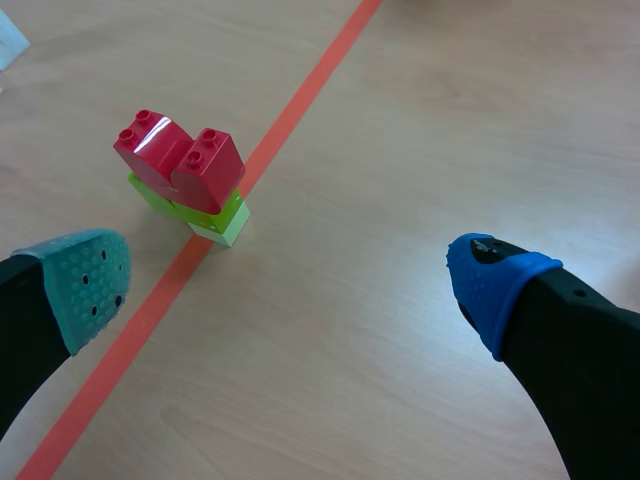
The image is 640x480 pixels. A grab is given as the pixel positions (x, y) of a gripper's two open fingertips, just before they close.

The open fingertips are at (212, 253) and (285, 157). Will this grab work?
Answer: No

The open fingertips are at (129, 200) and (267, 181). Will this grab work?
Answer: No

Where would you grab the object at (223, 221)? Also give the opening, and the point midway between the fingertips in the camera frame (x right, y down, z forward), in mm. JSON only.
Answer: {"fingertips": [[144, 215], [199, 122]], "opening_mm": 77, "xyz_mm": [-100, -48, 255]}

